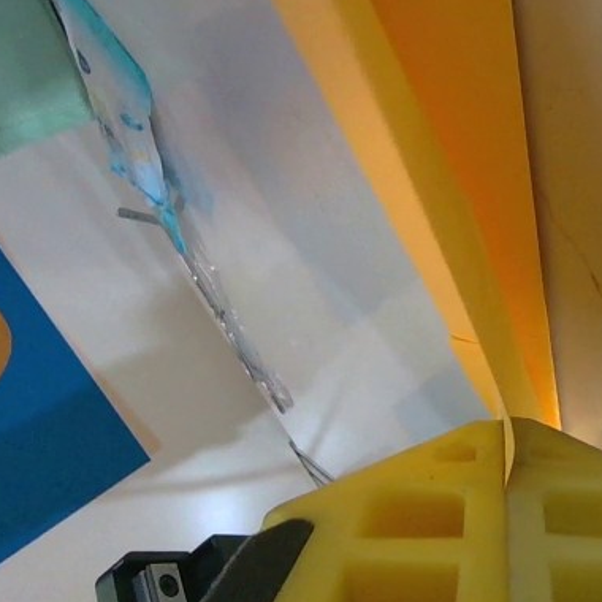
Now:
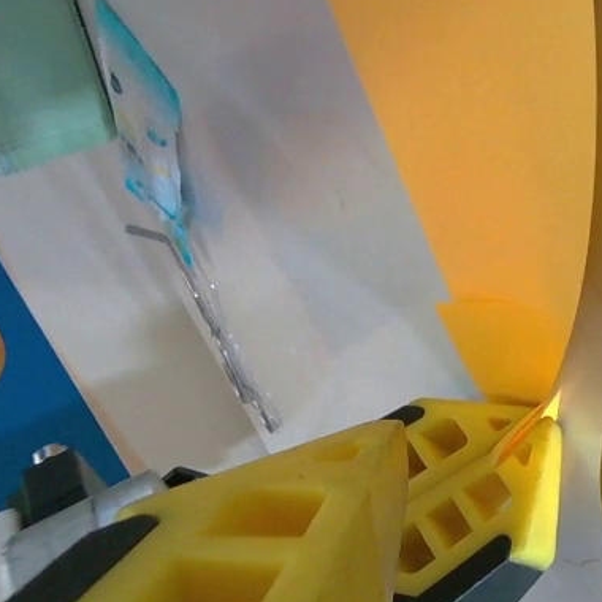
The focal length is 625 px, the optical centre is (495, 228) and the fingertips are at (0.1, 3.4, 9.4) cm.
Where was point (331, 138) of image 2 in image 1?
[301, 130]
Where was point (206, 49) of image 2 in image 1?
[164, 27]
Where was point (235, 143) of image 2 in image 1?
[207, 129]
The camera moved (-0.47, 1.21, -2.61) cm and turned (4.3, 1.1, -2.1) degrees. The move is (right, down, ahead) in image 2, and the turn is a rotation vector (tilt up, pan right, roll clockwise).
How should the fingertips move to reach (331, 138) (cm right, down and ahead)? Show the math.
In image 1: (301, 130)
Lens distortion: small
Without the rotation = (301, 130) rotated by (-4.3, -1.1, 2.1) degrees = (293, 170)
Shift in x = 293 - 331 = -38 px
Pixels from centre = 293 - 495 = -202 px
Depth = (focal length * move right - pixels from centre * move ahead) / shift = (625 * (-0.47) - (-202) * (-2.61)) / (-38) = (-293.75 - 527.22) / (-38) = -820.97 / (-38) = 21.6 cm
Right of the camera = (x - centre x) * depth / focal length = (331 - 495) * 21.6 / 625 = -5.7 cm
Down from the camera = (y - centre y) * depth / focal length = (138 - 228) * 21.6 / 625 = -3.1 cm
Offset = (right, down, depth) - fingertips = (-5.7, -3.1, 21.6) - (0.1, 3.4, 9.4) = (-5.8, -6.5, 12.2) cm
Between the fingers? no
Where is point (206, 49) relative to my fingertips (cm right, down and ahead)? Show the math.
In image 1: (164, 27)
Lens distortion: small
Without the rotation = (164, 27) rotated by (-4.3, -1.1, 2.1) degrees = (163, 64)
Shift in x = 163 - 206 = -43 px
Pixels from centre = 163 - 495 = -332 px
Depth = (focal length * move right - pixels from centre * move ahead) / shift = (625 * (-0.47) - (-332) * (-2.61)) / (-43) = (-293.75 - 866.52) / (-43) = -1160.27 / (-43) = 27.0 cm
Right of the camera = (x - centre x) * depth / focal length = (206 - 495) * 27.0 / 625 = -12.5 cm
Down from the camera = (y - centre y) * depth / focal length = (49 - 228) * 27.0 / 625 = -7.7 cm
Offset = (right, down, depth) - fingertips = (-12.5, -7.7, 27.0) - (0.1, 3.4, 9.4) = (-12.6, -11.1, 17.6) cm
Between the fingers? no
